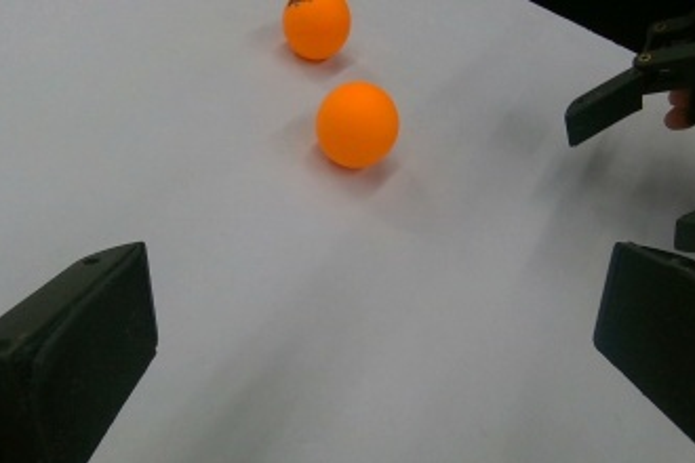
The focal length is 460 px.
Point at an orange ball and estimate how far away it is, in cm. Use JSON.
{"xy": [321, 34], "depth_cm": 25.6}
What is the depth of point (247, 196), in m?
0.208
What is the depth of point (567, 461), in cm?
17.0
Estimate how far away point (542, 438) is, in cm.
17.3
